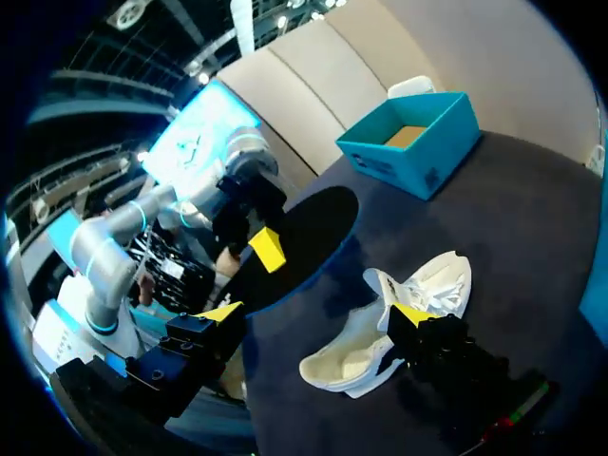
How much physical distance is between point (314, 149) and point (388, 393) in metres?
2.018

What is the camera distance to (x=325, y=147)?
195.8cm

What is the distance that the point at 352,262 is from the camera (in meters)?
0.453

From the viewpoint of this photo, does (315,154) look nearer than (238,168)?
No

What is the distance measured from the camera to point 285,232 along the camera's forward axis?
0.200m

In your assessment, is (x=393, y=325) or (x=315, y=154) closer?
(x=393, y=325)

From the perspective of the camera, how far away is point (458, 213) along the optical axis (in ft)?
1.087

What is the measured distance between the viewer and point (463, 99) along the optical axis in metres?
0.307

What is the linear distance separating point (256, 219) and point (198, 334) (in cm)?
15.4

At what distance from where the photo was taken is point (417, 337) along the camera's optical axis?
0.235ft

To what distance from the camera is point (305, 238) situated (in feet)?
0.593

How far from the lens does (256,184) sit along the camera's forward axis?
22.9 centimetres

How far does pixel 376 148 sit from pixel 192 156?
65.31 inches

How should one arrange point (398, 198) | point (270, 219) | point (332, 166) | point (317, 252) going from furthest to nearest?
point (332, 166), point (398, 198), point (270, 219), point (317, 252)

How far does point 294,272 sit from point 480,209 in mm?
372

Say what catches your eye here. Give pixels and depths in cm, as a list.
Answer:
- shoe (427,286): 23.1 cm
- insole (304,233): 18.5 cm

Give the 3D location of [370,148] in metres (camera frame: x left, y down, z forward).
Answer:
(-0.129, -0.208, 0.448)

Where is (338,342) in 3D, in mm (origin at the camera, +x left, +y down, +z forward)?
(-30, 154, 253)
